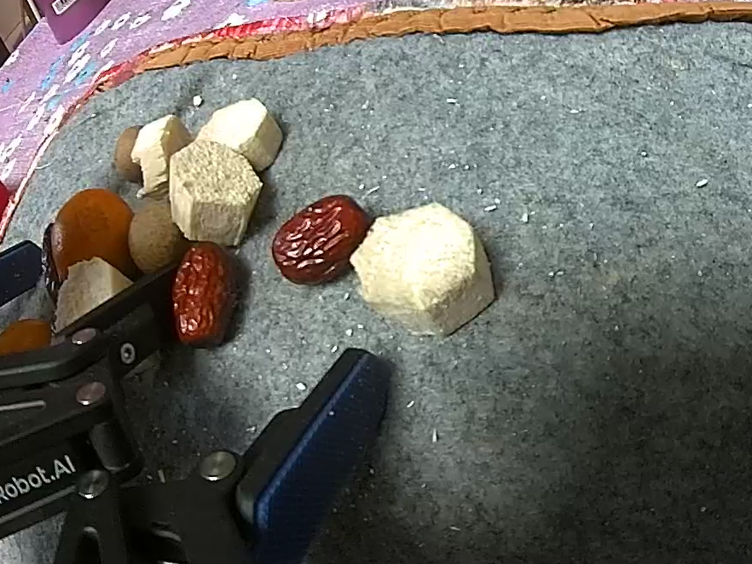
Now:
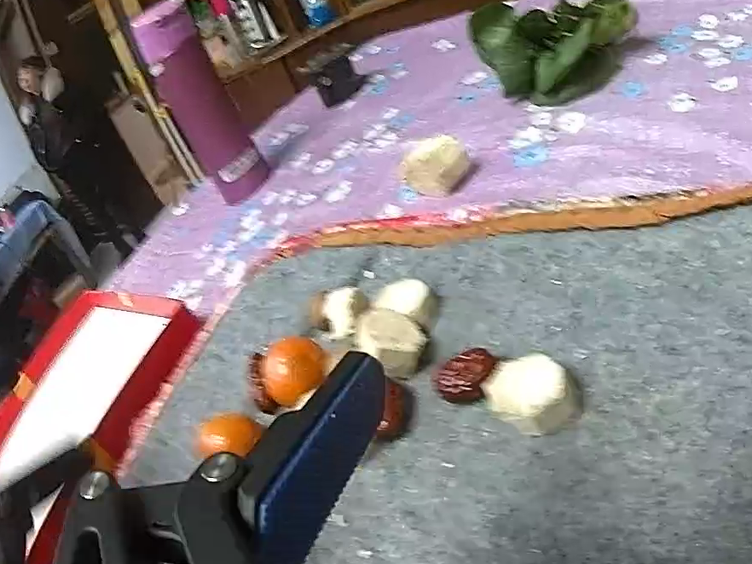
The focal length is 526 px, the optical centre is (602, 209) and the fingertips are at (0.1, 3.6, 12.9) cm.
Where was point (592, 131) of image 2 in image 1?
out of view
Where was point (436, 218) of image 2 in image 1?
[289, 22]
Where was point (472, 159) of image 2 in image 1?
out of view
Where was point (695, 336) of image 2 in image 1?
[660, 186]
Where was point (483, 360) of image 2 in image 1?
[343, 214]
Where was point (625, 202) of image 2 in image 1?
[547, 2]
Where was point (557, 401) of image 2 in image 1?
[464, 283]
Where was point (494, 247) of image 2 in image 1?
[362, 54]
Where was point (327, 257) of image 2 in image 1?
[150, 84]
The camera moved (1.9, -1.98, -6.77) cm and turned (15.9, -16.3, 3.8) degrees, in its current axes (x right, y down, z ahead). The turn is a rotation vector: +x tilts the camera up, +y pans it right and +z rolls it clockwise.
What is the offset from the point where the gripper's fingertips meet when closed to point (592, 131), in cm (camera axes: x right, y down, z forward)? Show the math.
In image 1: out of view, so can't triangulate
Depth ≈ 34.5 cm
Right of the camera = (x − centre x) × depth / focal length = (592 − 602) × 34.5 / 526 = -0.7 cm
Down from the camera = (y − centre y) × depth / focal length = (131 − 209) × 34.5 / 526 = -5.1 cm
Offset = (right, down, depth) − fingertips = (-0.7, -5.1, 34.5) − (0.1, 3.6, 12.9) = (-0.8, -8.7, 21.6) cm
Would closing now pinch that exact spot? no
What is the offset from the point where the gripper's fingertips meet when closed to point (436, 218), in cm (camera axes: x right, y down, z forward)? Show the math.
In image 1: (289, 22)
Lens distortion: too large to triangulate
Depth ≈ 29.3 cm
Right of the camera ≈ -9.5 cm
Down from the camera ≈ 0.5 cm
Offset = (right, down, depth) − fingertips = (-9.5, 0.5, 29.3) − (0.1, 3.6, 12.9) = (-9.6, -3.1, 16.4) cm
Would closing now pinch that exact spot? no
